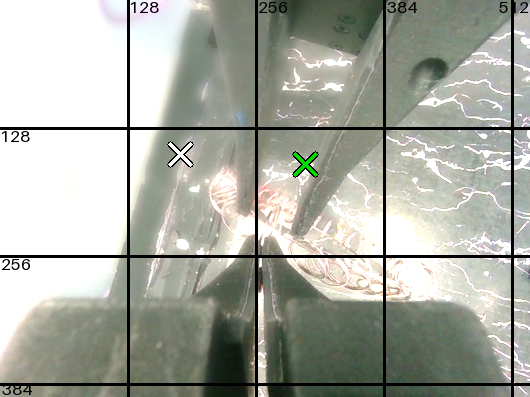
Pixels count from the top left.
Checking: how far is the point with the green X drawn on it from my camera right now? 41.1 cm.
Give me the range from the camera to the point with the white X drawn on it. 45.2 cm.
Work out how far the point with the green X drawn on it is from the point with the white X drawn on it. 17.6 cm.
